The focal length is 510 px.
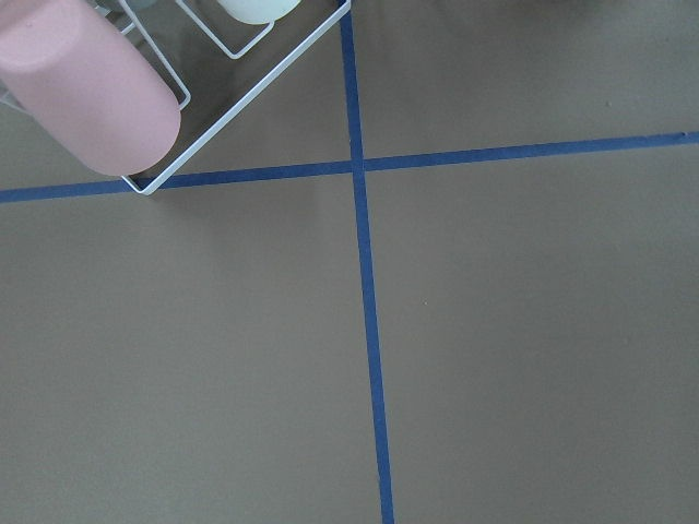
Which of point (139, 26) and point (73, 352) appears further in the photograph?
point (73, 352)

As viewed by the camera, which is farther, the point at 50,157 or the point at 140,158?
the point at 50,157

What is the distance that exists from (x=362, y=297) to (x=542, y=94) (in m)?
0.217

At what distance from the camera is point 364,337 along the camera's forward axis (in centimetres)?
40.9

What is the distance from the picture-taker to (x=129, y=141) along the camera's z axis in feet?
1.028

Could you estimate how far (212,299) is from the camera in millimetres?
407

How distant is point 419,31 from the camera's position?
0.404 m

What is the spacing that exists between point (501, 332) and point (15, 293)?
39.1cm

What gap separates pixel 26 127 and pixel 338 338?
0.986ft

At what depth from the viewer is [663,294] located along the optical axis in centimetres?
41.0

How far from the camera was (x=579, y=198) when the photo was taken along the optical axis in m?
0.408

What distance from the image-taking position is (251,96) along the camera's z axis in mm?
401

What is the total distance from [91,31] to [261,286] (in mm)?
212

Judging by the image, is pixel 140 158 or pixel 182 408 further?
pixel 182 408

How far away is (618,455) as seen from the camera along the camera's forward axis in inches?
16.23

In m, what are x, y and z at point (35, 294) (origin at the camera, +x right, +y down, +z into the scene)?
(-0.252, 0.023, 0.406)

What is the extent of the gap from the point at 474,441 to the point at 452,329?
0.093 metres

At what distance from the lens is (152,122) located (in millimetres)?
318

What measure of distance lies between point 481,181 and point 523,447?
0.217 m

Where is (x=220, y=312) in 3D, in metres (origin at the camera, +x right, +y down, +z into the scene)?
(-0.104, 0.038, 0.407)

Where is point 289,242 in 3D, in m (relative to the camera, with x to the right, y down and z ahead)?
(-0.048, -0.018, 0.407)
